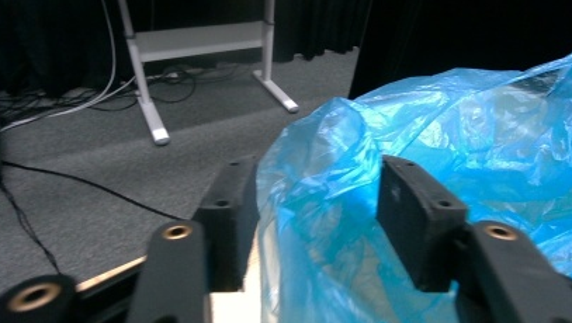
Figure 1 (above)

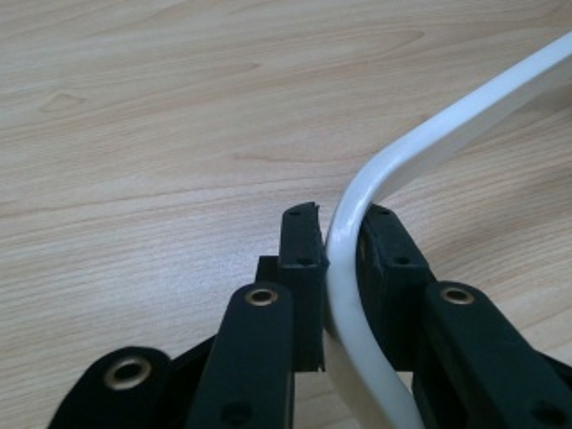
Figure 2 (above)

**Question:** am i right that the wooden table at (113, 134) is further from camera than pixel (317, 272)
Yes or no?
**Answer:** Yes.

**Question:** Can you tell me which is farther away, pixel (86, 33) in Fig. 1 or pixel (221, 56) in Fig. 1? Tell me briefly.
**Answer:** Pixel (221, 56) in Fig. 1, I'd say.

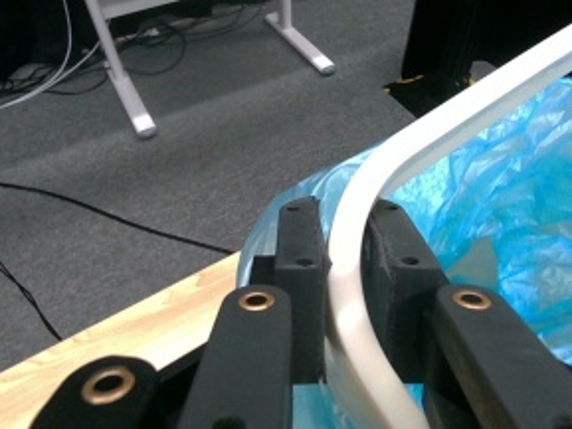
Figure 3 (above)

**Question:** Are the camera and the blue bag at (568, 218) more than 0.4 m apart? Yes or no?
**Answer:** No.

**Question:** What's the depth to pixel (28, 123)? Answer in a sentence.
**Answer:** The camera is 1.57 m from pixel (28, 123).

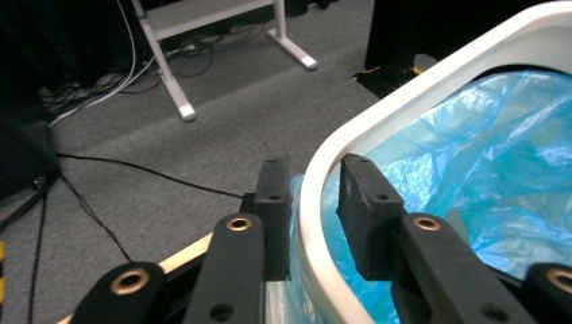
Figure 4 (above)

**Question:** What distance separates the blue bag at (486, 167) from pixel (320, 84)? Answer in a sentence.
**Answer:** I get 1.51 m.

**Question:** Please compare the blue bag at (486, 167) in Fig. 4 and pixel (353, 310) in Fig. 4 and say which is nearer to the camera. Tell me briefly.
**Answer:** Pixel (353, 310) in Fig. 4, by the look of it.

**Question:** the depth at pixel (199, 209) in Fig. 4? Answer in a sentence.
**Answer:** Pixel (199, 209) in Fig. 4 sits about 1.16 m away.

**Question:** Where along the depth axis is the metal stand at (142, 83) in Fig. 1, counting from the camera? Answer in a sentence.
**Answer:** I'd estimate 1.58 m.

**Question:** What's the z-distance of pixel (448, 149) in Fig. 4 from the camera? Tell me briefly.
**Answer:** Depth: 0.15 m.

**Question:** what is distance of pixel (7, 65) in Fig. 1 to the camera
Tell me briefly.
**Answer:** Around 1.49 m.

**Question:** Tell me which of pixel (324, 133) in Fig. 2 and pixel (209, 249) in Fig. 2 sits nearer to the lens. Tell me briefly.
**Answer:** Should be pixel (209, 249) in Fig. 2.

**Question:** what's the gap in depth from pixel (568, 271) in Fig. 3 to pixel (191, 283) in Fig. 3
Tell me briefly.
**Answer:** Something like 0.28 m.

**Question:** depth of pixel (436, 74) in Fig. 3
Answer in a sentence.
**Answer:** It's roughly 1.56 m from the lens.

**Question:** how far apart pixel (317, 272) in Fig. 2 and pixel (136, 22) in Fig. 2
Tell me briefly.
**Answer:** Roughly 0.22 m in a straight line.

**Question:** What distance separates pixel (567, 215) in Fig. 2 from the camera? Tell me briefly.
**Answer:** Maybe 0.17 m.

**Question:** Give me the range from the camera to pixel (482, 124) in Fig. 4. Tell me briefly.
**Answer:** Roughly 0.15 m.

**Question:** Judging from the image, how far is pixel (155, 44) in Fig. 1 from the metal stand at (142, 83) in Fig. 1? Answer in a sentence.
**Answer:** My estimate is 0.21 m.

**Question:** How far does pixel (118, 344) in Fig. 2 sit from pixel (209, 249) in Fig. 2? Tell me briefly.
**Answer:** Just about 0.05 m.

